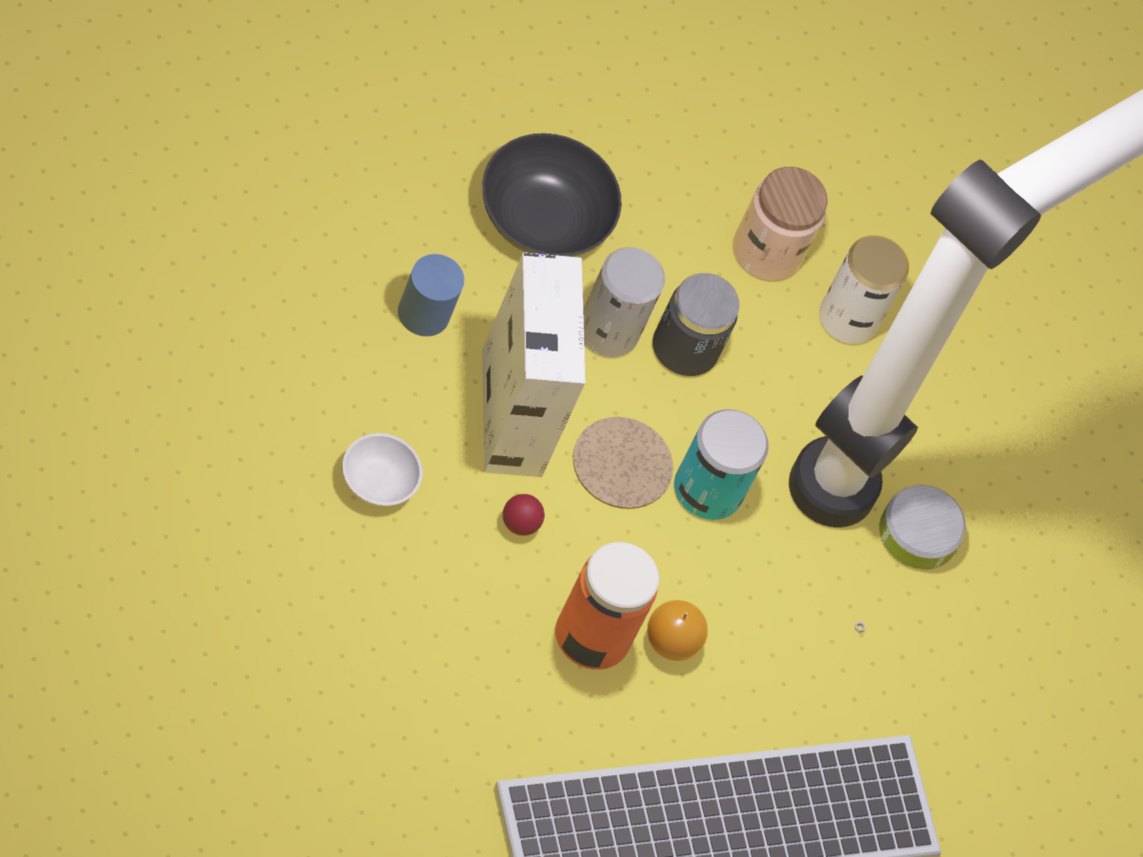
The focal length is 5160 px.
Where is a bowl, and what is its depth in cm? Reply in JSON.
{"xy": [382, 469], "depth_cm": 520.9}
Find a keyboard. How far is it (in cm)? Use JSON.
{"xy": [731, 807], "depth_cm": 509.9}
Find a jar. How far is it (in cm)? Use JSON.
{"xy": [696, 324], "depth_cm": 525.7}
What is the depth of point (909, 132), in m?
5.553
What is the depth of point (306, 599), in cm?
512.5
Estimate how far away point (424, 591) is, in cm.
515.8
